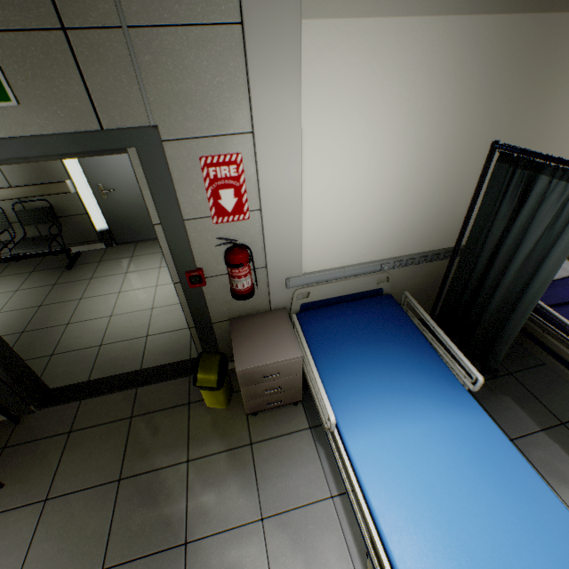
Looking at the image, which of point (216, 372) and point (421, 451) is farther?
point (216, 372)

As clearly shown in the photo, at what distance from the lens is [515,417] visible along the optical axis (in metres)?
2.39

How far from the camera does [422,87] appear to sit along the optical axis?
1800 millimetres

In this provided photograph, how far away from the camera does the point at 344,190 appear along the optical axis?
2.08 m

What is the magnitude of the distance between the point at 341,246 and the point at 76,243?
15.9 feet

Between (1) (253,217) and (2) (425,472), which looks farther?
(1) (253,217)

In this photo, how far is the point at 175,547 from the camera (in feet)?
5.99

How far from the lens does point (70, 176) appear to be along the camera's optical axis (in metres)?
4.34

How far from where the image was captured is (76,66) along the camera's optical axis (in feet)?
4.50

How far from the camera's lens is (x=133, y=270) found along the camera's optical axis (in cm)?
444

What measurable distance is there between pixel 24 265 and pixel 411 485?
19.9ft

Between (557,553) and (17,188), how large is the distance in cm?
656

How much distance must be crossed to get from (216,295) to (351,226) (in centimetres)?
124

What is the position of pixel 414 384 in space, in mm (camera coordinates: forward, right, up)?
(2031, 930, -714)

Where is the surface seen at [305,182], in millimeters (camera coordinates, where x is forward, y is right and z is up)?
(1977, 145, 707)

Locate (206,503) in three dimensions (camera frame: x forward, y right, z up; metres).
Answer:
(2.00, -0.55, -1.54)

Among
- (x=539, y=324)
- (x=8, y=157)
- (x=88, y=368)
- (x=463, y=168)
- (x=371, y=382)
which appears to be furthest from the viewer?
(x=88, y=368)

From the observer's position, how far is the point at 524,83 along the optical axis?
1938 mm

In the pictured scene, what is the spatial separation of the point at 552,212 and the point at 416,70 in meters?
1.23

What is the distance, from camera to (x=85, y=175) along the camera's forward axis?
437cm

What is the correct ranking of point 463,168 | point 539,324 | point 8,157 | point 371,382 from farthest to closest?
point 539,324 → point 463,168 → point 371,382 → point 8,157

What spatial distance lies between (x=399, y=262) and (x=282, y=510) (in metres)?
2.12

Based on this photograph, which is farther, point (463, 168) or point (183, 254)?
point (463, 168)
